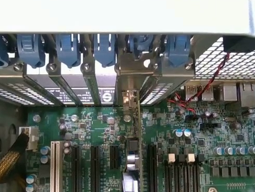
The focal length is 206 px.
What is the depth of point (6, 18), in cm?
7.9
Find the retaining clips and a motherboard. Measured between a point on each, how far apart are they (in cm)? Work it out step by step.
Retaining clips: pixel (61, 47), depth ≈ 10.7 cm
Motherboard: pixel (241, 134), depth ≈ 23.4 cm
Offset across the image ≈ 18.1 cm
Depth offset = 23.4 − 10.7 = 12.7 cm
Total distance = √(offset across the image² + depth offset²) = √(18.1² + 12.7²) = 22.1 cm
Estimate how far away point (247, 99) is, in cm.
20.7
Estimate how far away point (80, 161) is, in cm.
22.2
